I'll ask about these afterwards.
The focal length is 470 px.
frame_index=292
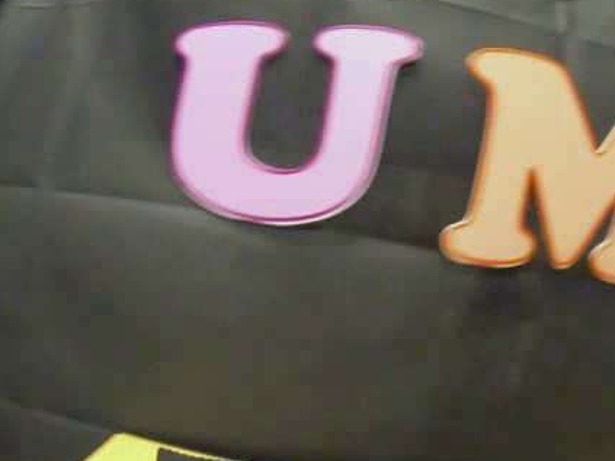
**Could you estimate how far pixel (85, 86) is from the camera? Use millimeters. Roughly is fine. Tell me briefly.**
The camera is 600 mm from pixel (85, 86).

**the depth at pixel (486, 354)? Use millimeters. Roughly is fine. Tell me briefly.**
505 mm.

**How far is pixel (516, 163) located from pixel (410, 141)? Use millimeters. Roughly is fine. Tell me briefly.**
126 mm

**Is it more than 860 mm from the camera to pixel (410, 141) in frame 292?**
No

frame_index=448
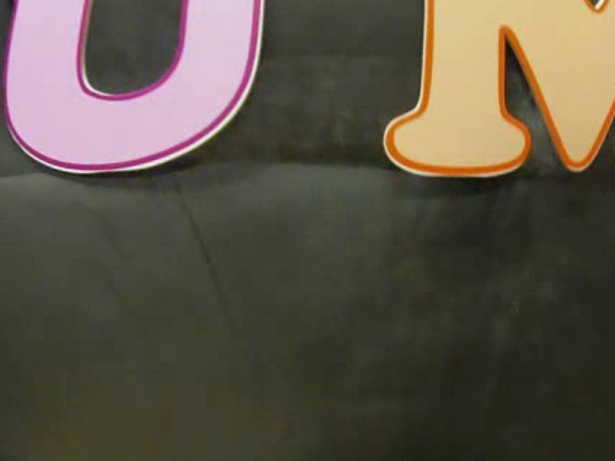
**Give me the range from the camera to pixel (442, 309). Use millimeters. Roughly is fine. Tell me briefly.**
It's about 337 mm away.

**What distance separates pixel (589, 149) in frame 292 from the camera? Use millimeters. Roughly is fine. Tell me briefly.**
About 467 mm from the camera.

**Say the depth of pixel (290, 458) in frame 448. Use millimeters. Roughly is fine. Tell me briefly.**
I'd estimate 362 mm.

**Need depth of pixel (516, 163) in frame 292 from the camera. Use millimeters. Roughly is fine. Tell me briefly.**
489 mm or so.

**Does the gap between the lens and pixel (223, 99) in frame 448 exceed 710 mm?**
No

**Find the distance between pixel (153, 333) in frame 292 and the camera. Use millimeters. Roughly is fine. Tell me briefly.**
The camera is 564 mm from pixel (153, 333) in frame 292.

